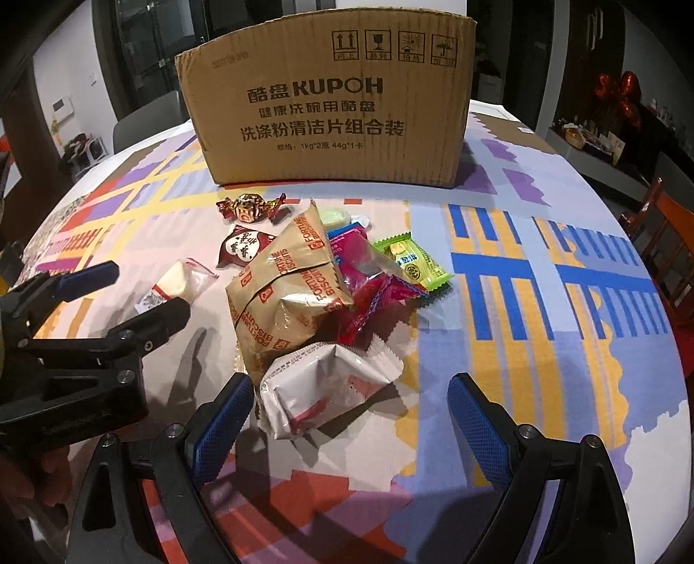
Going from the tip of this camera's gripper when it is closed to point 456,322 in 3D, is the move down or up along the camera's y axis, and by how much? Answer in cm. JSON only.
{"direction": "up", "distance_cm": 2.4}

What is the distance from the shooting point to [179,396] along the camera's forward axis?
117 mm

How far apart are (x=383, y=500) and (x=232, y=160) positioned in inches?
10.66

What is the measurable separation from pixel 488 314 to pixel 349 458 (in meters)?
0.105

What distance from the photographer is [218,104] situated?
0.155 meters

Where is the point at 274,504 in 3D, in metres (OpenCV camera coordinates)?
(-0.034, 0.090, 0.088)

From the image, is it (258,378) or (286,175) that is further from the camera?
(286,175)

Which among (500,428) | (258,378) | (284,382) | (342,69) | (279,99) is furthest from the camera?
(279,99)

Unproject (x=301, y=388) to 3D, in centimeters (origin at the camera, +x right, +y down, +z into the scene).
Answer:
(-1.8, 3.2, 8.9)

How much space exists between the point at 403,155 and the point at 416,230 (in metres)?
0.065

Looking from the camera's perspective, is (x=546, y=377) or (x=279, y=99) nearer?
(x=546, y=377)

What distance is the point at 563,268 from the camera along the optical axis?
153 millimetres

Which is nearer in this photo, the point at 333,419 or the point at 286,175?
the point at 333,419

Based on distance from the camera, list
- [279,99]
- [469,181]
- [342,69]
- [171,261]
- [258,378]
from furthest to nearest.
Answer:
[469,181] > [171,261] > [279,99] > [342,69] > [258,378]

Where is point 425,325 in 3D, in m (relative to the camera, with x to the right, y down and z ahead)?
(0.039, 0.014, 0.136)

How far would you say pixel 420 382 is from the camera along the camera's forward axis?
0.389 feet

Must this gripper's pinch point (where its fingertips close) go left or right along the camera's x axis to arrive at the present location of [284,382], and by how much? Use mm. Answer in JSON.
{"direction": "left", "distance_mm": 24}

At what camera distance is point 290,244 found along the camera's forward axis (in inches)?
4.34

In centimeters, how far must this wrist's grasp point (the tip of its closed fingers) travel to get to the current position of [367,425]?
2.9

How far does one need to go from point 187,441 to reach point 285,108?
211 mm

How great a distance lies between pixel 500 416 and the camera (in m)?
0.074

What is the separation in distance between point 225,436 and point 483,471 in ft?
0.292

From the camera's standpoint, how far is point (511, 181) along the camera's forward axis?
0.714ft

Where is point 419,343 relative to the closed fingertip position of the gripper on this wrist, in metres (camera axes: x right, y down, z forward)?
(0.033, -0.014, 0.001)

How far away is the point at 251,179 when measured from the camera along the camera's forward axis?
8.79 inches

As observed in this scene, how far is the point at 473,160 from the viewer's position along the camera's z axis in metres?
0.242

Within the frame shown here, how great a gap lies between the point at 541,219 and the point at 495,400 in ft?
0.560
